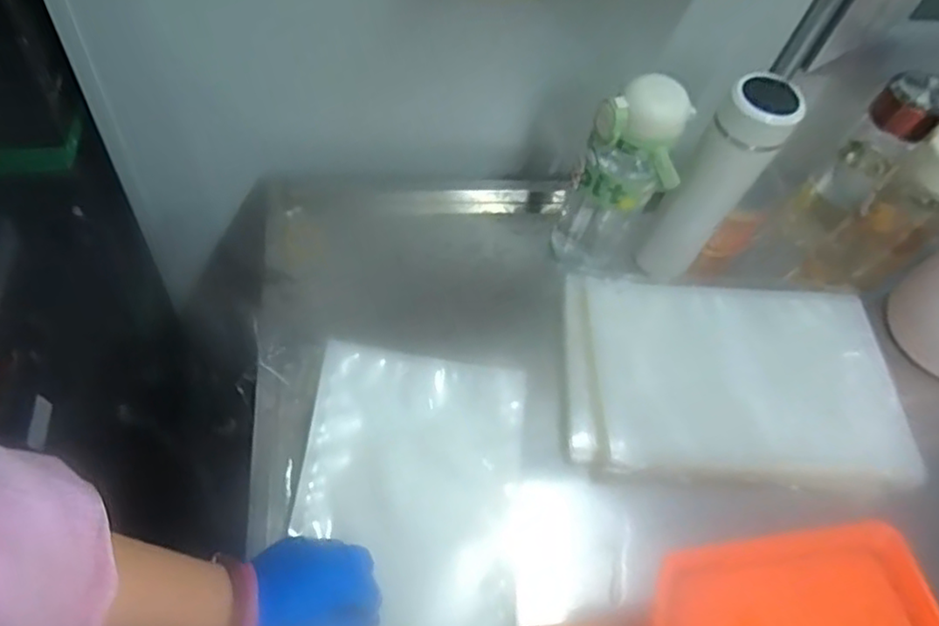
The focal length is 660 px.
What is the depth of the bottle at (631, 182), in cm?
67.7
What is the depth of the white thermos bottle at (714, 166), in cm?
65.8
